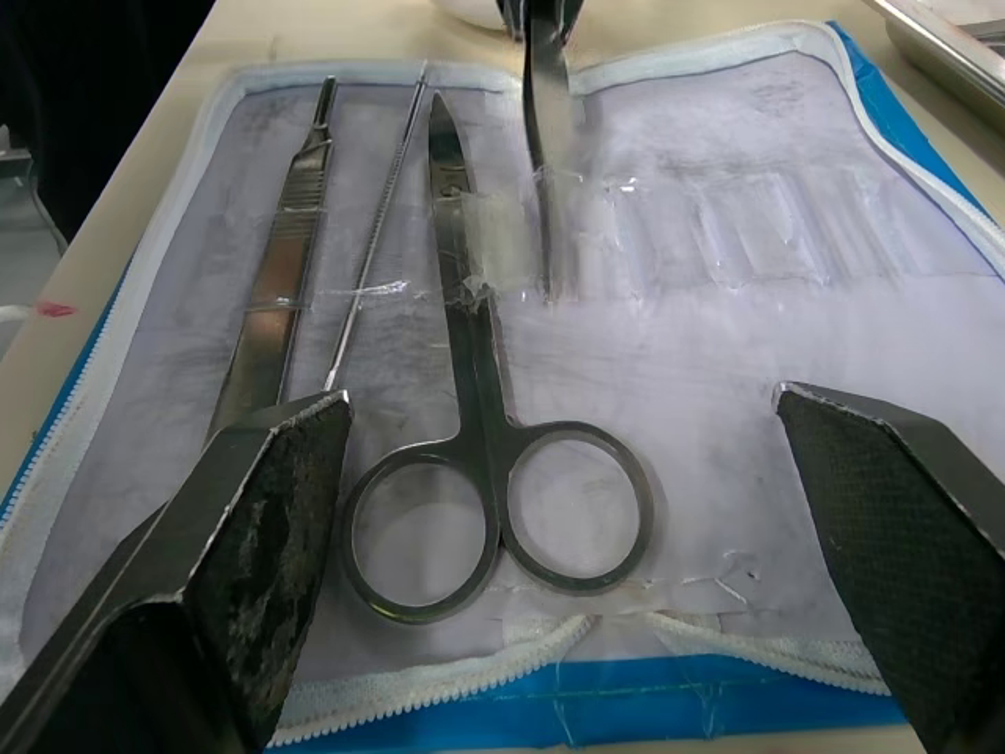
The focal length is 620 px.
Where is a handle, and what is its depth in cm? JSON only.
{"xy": [445, 451], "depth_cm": 10.0}
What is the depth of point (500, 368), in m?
0.110
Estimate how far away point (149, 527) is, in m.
0.063
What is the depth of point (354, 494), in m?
0.095
